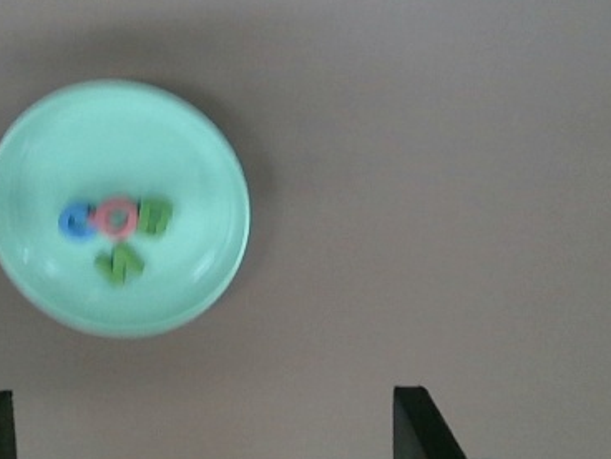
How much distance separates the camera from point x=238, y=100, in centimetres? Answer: 46.6 centimetres.
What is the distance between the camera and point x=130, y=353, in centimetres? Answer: 54.2 centimetres.
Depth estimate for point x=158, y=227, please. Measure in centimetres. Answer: 49.1 centimetres.
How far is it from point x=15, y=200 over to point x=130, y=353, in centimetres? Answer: 16.1 centimetres.
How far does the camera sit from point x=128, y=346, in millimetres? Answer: 539 millimetres.
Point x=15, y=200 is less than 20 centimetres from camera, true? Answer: No.
